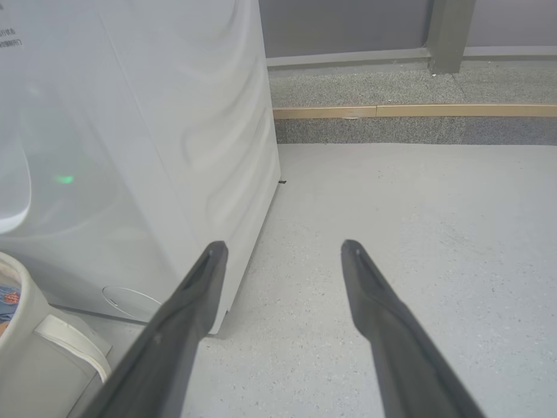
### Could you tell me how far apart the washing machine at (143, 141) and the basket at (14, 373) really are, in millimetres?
Around 281 millimetres.

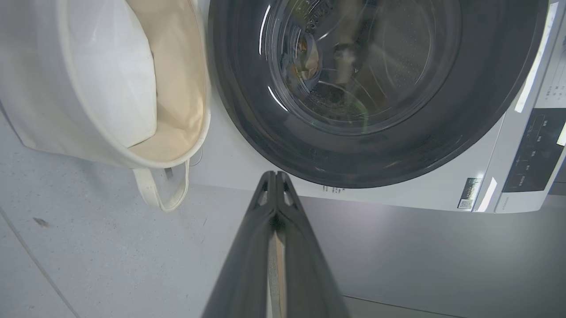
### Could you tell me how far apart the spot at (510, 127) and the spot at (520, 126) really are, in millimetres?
Around 14 millimetres.

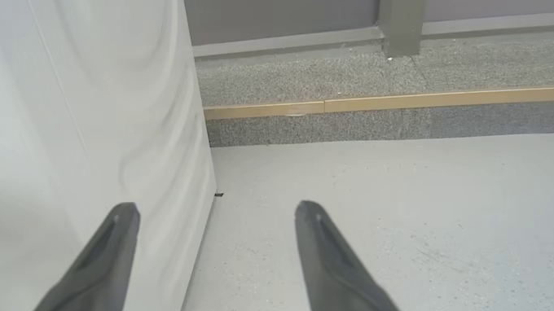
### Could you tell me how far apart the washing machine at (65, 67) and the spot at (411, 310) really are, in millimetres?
Around 564 millimetres.

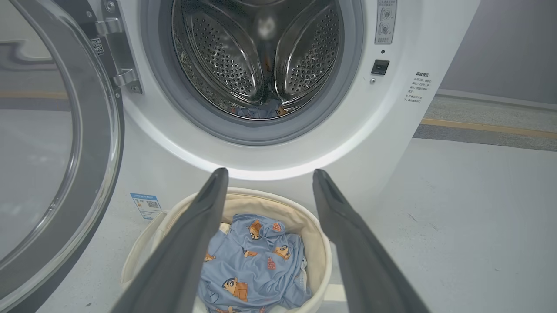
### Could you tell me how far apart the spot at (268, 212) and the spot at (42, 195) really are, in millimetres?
Around 355 millimetres.

